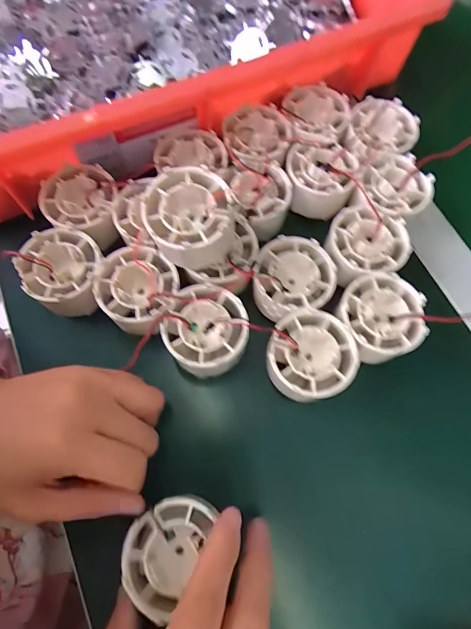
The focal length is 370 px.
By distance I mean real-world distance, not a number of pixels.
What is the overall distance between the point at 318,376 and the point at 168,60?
31.0 centimetres

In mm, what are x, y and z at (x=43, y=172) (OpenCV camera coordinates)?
(-131, -97, 254)

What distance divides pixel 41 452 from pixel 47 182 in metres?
0.18

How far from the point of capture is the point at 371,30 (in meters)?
0.27

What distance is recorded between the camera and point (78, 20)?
366 mm

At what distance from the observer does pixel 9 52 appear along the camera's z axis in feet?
1.07

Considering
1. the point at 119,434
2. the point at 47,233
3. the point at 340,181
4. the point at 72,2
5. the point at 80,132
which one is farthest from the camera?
the point at 72,2

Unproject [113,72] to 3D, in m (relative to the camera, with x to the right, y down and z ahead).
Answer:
(-0.108, -0.213, 0.328)

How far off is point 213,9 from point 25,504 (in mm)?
437

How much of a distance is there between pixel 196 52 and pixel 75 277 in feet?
0.81

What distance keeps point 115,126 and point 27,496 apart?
22.1cm

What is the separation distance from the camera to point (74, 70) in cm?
33.4

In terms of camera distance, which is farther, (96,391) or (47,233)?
(47,233)

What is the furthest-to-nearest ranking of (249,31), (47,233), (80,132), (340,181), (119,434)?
(249,31) → (340,181) → (47,233) → (80,132) → (119,434)

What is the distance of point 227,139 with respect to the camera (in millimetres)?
276

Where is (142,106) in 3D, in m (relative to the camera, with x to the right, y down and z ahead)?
(-0.060, -0.136, 0.243)

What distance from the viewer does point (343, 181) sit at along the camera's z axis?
273 millimetres

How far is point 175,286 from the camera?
233 millimetres

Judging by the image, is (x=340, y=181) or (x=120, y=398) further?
(x=340, y=181)

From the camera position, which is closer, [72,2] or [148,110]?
[148,110]

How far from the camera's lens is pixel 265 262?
0.25m

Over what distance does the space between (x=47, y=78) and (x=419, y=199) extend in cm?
32.3

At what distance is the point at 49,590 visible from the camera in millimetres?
307
